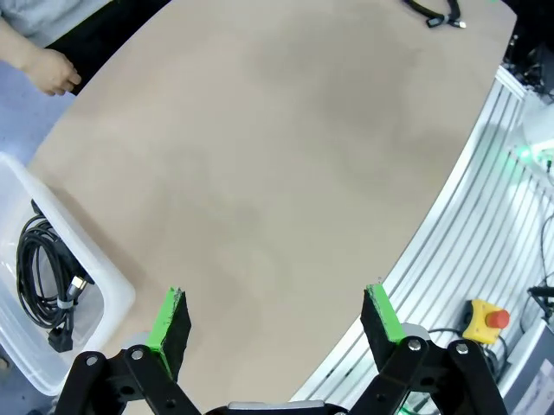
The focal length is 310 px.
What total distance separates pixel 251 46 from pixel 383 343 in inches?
19.71

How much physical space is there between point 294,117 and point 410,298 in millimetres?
404

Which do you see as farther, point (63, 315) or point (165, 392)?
point (63, 315)

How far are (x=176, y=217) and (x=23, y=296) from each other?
296mm

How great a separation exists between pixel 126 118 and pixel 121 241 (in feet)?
0.650

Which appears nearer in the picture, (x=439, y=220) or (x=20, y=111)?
(x=439, y=220)

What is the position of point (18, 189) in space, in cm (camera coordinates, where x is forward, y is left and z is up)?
(41.0, 44.4, 3.9)

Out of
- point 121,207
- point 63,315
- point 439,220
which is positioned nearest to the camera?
point 63,315

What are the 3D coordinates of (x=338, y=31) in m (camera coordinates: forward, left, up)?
(0.479, -0.109, 0.316)

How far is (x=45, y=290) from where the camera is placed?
1.332 ft

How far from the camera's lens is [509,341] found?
54.4 cm

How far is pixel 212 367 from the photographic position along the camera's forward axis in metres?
0.401

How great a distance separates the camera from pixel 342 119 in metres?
0.454

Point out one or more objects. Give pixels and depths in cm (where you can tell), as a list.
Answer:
- cable (48, 277)
- emergency stop button (490, 319): 47.7 cm

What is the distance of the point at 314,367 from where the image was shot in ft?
1.320

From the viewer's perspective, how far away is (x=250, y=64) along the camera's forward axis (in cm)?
46.8

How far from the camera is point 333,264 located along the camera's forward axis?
16.68 inches

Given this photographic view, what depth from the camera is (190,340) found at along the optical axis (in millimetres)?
407
